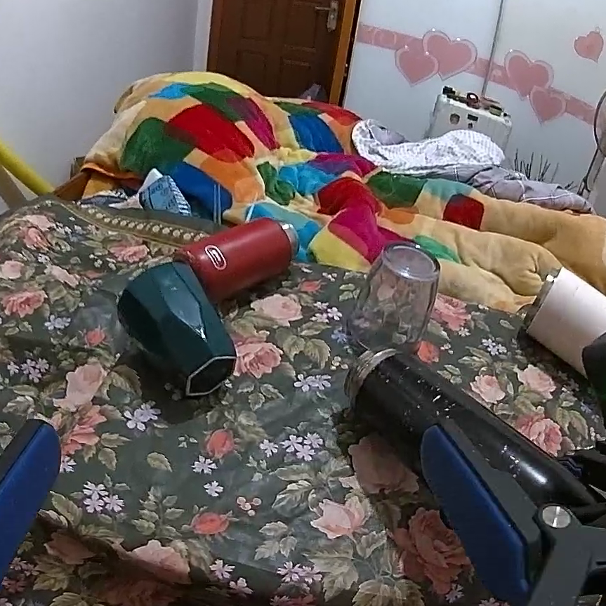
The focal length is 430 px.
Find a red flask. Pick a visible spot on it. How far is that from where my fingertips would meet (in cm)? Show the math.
Where the fingertips would meet: pixel (240, 414), depth ≈ 13.1 cm
Red flask: pixel (229, 262), depth ≈ 38.0 cm
Ahead = object depth − fingertip depth = 38.0 − 13.1 = 24.9 cm
Right of the fingertips ≈ -1.0 cm
Down from the fingertips ≈ -6.9 cm
Total distance = √(ahead² + right² + down²) = √(24.9² + (-1.0)² + (-6.9)²) = 25.9 cm
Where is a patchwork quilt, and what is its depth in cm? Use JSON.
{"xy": [245, 154], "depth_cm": 79.5}
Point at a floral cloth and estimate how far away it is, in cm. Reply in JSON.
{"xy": [241, 541], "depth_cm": 23.7}
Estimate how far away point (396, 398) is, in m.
0.267
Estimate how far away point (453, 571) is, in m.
0.218
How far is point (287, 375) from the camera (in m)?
0.347
